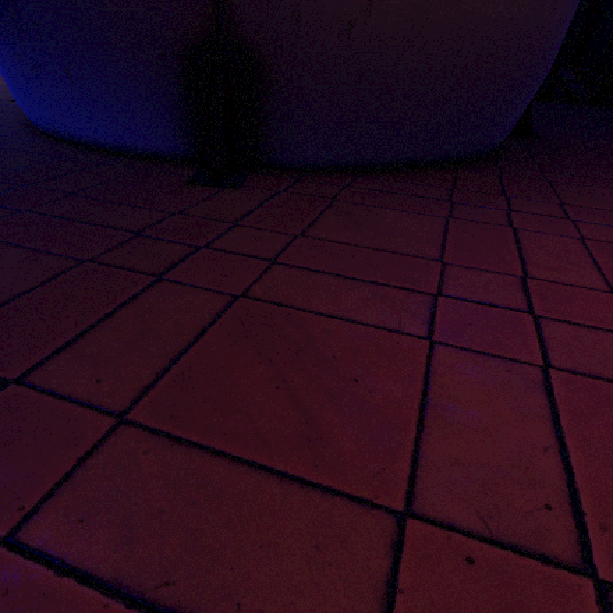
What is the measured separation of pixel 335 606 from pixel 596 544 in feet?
2.29

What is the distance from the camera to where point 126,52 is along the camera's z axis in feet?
12.0

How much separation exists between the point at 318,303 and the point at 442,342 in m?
0.58

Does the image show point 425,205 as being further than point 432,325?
Yes

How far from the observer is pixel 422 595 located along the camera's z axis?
992 mm

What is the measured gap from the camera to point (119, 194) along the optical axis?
3.31 metres

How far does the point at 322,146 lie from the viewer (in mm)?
4209

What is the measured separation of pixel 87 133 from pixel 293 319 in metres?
3.80

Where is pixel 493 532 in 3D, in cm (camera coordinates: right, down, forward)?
(47, 58, 115)

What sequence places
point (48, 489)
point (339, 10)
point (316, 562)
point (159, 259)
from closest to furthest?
point (316, 562), point (48, 489), point (159, 259), point (339, 10)

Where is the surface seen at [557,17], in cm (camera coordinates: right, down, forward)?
(248, -286, 467)

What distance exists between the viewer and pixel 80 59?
3.86 meters

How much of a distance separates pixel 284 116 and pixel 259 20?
739 millimetres

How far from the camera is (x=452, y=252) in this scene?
9.15ft

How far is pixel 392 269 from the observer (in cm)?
251

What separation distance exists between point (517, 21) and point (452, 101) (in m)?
0.83

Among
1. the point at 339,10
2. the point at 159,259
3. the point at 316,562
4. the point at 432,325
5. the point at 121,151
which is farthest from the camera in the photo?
the point at 121,151

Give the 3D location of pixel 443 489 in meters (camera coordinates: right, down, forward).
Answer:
(0.38, 0.51, 1.25)

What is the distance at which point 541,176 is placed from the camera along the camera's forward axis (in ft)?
15.9

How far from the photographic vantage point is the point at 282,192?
12.0 ft

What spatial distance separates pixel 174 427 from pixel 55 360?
59 cm

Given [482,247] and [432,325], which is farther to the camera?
[482,247]

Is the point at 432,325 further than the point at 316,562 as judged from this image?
Yes
